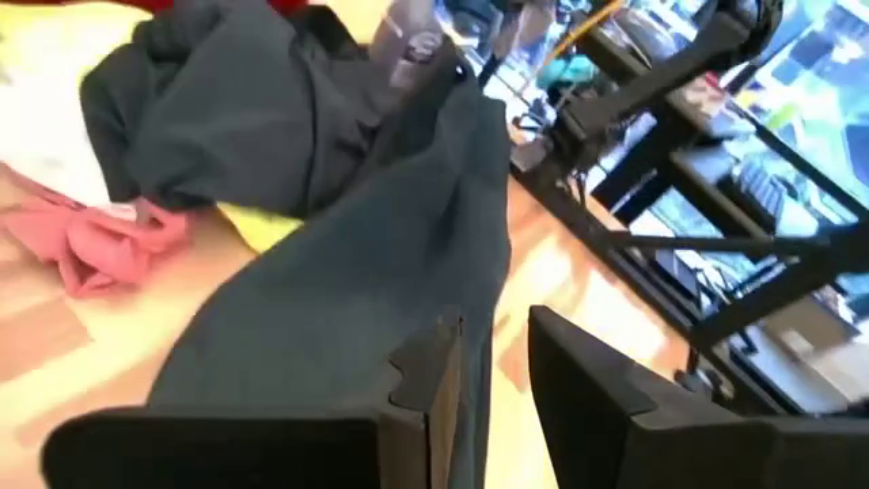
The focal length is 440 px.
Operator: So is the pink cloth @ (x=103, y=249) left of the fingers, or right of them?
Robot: Left
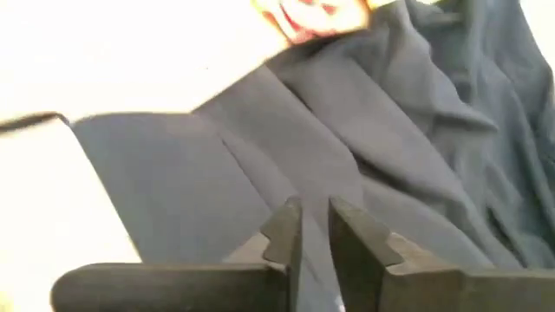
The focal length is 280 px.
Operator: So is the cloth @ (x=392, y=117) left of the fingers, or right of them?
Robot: Right
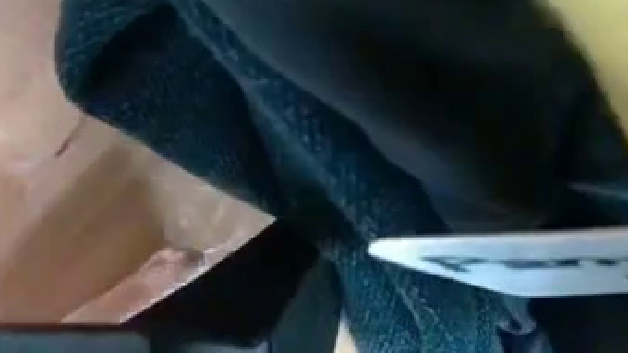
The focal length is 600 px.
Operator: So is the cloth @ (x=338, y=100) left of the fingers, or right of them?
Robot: Left
